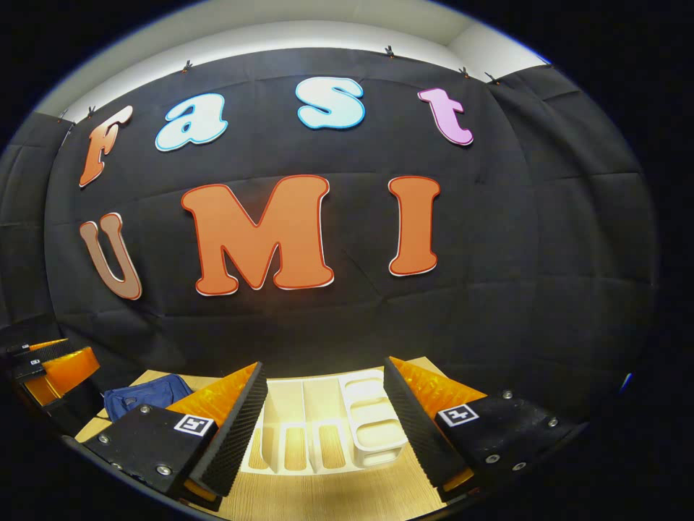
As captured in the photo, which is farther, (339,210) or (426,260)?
(426,260)

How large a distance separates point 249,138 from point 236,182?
13.0 centimetres

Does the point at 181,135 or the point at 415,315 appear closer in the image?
the point at 181,135

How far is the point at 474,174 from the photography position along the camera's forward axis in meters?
0.635

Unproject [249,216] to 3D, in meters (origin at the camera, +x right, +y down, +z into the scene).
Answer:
(-0.217, -0.114, 0.484)

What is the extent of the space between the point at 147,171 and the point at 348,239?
56.0 centimetres

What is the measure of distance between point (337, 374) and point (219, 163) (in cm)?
77.4

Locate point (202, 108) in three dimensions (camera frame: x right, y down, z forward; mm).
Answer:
(-346, -450, 384)

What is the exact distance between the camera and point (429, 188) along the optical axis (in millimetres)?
586

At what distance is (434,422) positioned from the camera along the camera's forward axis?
68mm

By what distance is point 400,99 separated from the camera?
524mm

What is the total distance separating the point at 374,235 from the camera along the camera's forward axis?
0.574 metres

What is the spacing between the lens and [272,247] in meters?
0.514

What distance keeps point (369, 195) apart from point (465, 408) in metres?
0.538

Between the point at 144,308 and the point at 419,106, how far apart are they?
1085mm

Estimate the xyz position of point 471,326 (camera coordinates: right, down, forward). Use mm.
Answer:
(457, 260, 722)

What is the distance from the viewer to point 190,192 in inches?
16.95

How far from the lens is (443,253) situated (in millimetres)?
646

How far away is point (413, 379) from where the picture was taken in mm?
111

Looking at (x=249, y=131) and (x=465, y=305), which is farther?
(x=465, y=305)

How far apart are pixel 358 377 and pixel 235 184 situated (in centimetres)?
55.2
